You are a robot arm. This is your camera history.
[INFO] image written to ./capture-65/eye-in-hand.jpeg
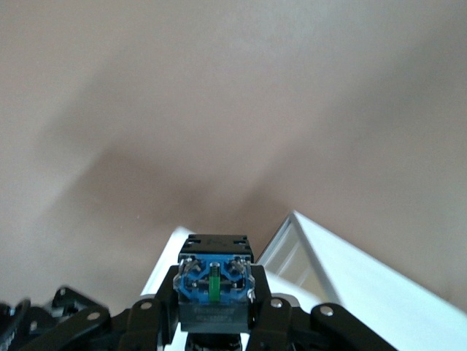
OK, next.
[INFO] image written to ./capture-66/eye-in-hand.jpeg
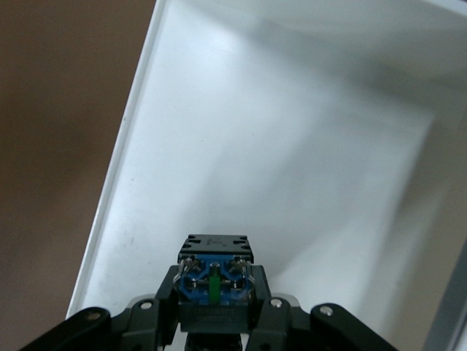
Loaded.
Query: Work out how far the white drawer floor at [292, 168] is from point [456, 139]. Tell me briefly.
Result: Close to 137 mm.
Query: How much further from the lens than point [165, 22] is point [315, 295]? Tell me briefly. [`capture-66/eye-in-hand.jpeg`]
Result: By about 36 mm.
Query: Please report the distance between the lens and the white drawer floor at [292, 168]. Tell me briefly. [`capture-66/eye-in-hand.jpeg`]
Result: Somewhere near 229 mm.
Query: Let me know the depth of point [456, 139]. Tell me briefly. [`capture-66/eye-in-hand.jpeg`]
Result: Estimated at 229 mm.
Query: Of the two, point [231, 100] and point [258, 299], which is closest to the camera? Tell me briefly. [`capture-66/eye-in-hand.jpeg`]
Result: I'd say point [258, 299].
